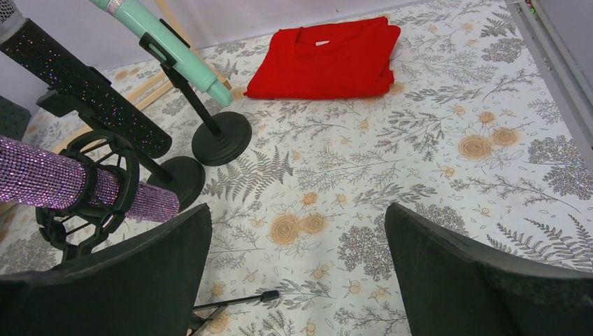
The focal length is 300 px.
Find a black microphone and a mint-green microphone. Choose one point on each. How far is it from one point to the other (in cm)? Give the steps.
Black microphone: at (27, 45), depth ~ 26.9 cm
Mint-green microphone: at (143, 24), depth ~ 35.8 cm
Difference in the image plane ~ 8.4 cm
Depth difference = 35.8 - 26.9 = 8.9 cm
Distance = sqrt(difference in the image plane**2 + depth difference**2) = sqrt(8.4**2 + 8.9**2) = 12.2 cm
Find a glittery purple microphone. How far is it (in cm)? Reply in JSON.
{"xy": [42, 175], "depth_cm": 20.2}
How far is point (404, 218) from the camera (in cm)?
12.2
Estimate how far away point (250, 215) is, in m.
0.444
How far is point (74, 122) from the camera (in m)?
0.713
